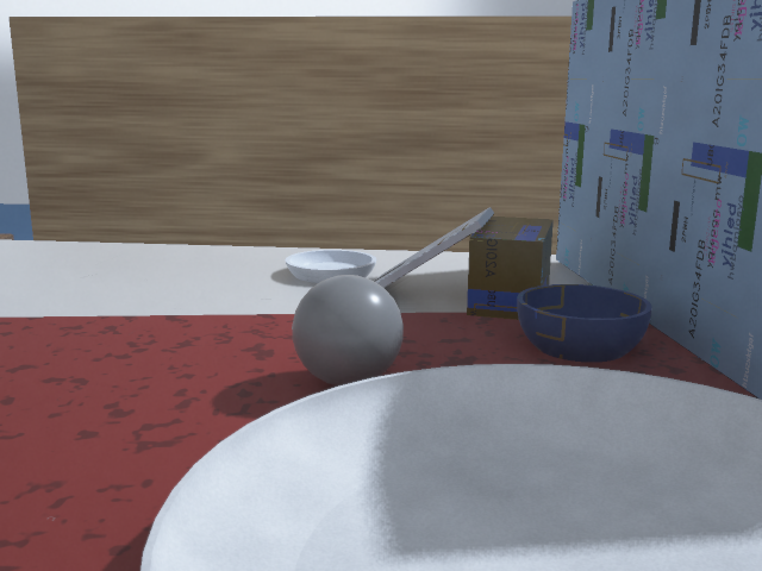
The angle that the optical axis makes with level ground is 15 deg.
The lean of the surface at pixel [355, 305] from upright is 43 deg.
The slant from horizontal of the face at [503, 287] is 90 deg.
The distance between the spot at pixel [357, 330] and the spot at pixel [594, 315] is 12.9 cm.
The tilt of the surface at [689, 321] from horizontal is 90 deg.
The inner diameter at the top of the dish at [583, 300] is 4.9 cm.
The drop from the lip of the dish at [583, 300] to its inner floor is 1.6 cm.
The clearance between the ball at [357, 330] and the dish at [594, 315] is 5.7 cm.
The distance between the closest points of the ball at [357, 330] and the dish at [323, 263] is 12.2 cm.
